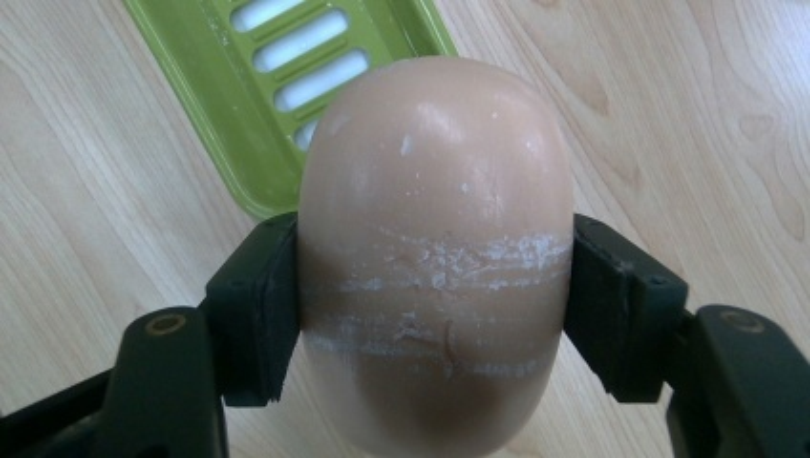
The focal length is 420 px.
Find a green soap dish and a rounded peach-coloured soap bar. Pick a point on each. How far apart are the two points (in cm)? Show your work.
Green soap dish: pixel (260, 58), depth ≈ 16.7 cm
Rounded peach-coloured soap bar: pixel (436, 207), depth ≈ 7.5 cm
Gap across the image ≈ 9.1 cm
Depth gap = 16.7 − 7.5 = 9.2 cm
Straight-line distance = √(gap across the image² + depth gap²) = √(9.1² + 9.2²) = 12.9 cm
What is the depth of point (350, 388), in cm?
8.6
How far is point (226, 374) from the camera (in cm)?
7.1
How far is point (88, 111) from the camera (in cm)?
17.3
